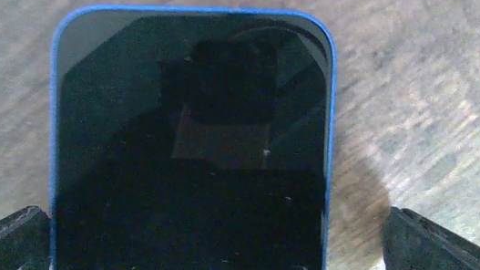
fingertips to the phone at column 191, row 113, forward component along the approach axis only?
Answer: Approx. 0.9 cm.
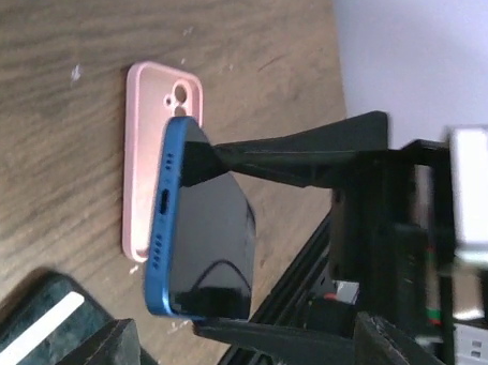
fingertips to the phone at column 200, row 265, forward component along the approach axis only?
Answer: Approx. 6.4 cm.
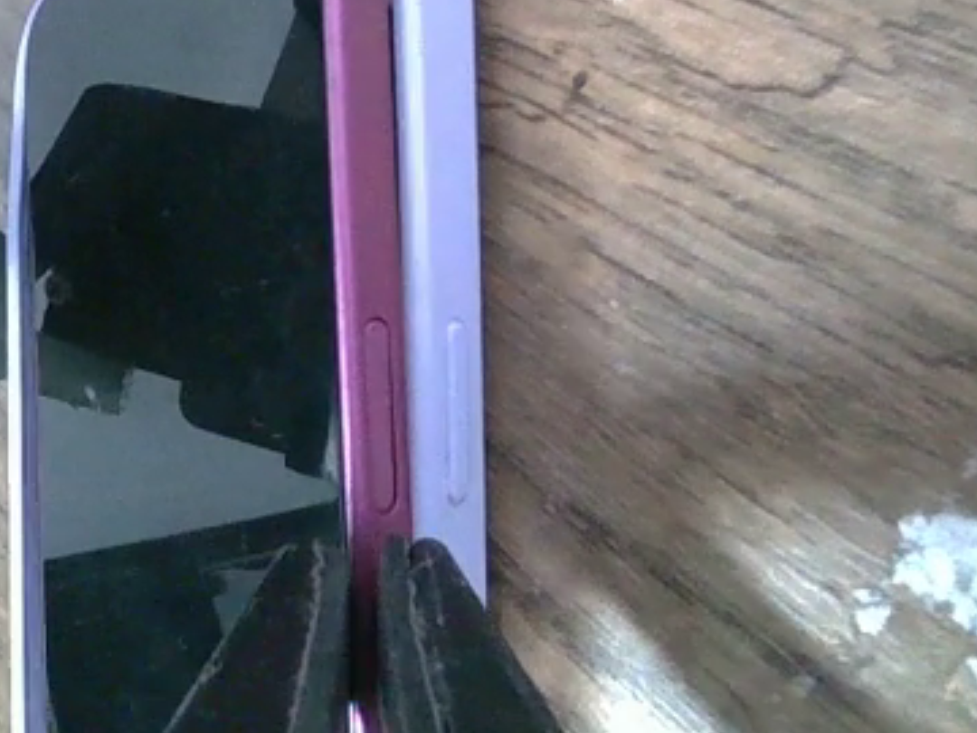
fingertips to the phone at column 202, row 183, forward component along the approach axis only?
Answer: Approx. 3.3 cm.
